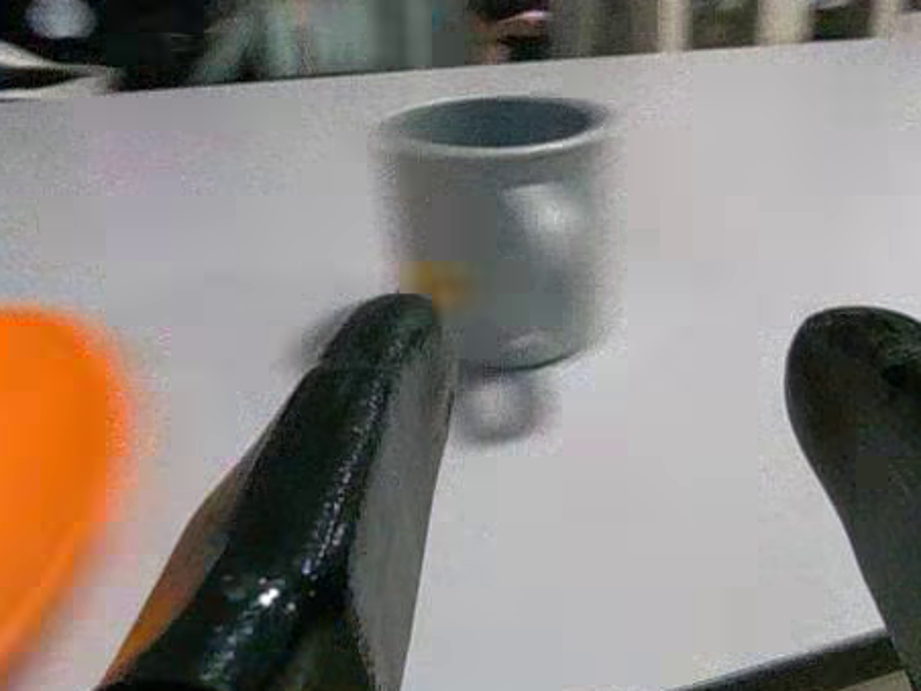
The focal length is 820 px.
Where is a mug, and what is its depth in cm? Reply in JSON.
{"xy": [504, 221], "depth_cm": 26.7}
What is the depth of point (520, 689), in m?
0.183
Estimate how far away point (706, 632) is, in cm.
19.7
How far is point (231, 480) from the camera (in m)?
0.067
